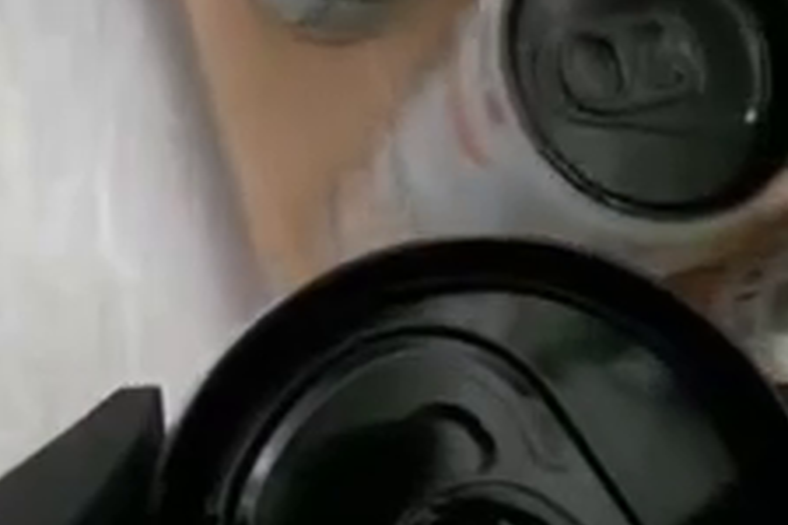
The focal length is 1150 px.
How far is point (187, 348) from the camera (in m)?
0.355
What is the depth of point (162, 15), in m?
0.375
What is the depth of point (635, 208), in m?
0.183
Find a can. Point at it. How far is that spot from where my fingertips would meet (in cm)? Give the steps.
Where the fingertips would meet: pixel (468, 472), depth: about 10.9 cm
Can: pixel (597, 124), depth: about 18.3 cm
Forward = object depth - fingertip depth = 18.3 - 10.9 = 7.4 cm
Right of the fingertips: about 2.8 cm
Down from the fingertips: about -4.3 cm
Total distance = sqrt(forward^2 + right^2 + down^2) = sqrt(7.4^2 + 2.8^2 + (-4.3)^2) = 9.0 cm
